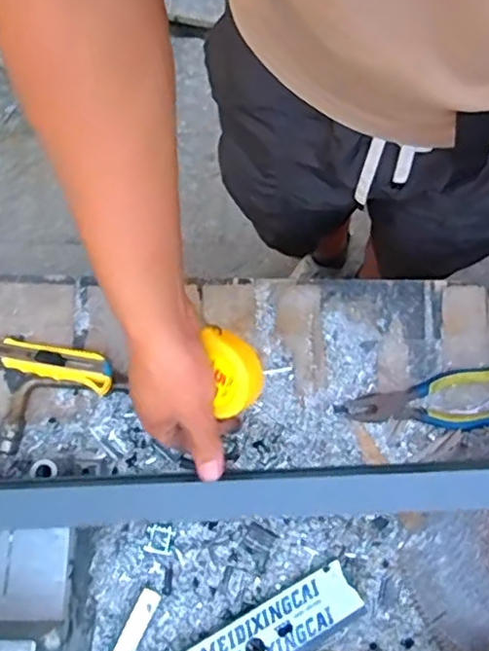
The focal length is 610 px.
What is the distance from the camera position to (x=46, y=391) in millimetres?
683

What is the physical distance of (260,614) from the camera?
62.3 centimetres

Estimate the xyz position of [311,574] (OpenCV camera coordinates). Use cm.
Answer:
(7.0, 26.1, 63.6)

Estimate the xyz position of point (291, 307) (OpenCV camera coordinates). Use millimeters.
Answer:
(54, -21, 689)

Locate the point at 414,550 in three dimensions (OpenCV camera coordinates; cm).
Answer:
(18.3, 24.2, 64.5)

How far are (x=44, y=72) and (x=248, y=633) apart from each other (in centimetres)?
53.9

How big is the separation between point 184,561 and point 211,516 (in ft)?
0.39

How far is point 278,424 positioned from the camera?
2.201 feet

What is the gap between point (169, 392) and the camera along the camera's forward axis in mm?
471

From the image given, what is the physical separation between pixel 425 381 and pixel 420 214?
0.20 m

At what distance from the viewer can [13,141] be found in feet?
4.96

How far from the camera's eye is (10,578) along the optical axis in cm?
58.1

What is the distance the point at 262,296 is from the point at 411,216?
20.3 cm

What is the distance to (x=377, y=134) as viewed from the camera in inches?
23.37

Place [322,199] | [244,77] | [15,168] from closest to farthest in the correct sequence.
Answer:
[244,77], [322,199], [15,168]

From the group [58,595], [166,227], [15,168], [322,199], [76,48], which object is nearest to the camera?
[76,48]

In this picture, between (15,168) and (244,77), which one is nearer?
(244,77)

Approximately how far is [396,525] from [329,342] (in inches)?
8.37

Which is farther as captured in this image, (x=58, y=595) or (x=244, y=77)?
(x=244, y=77)

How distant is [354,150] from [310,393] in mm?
267

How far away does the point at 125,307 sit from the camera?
439mm

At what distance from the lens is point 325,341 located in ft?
2.24

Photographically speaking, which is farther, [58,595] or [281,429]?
[281,429]
